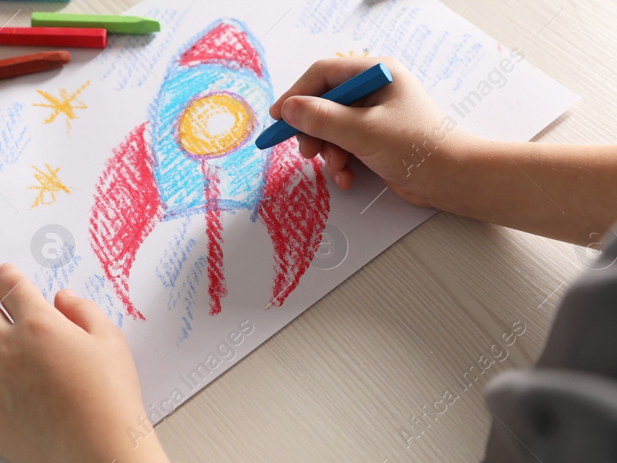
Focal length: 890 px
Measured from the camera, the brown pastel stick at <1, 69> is fifty-three centimetres away.
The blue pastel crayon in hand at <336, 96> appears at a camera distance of forty-seven centimetres.
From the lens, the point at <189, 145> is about fifty centimetres away.
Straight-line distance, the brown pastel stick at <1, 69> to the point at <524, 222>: thirty centimetres.
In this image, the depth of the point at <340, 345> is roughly forty-three centimetres.
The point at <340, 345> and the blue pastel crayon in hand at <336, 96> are thirteen centimetres apart.
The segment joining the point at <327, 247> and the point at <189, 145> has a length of ten centimetres.
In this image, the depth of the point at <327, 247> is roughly forty-six centimetres.
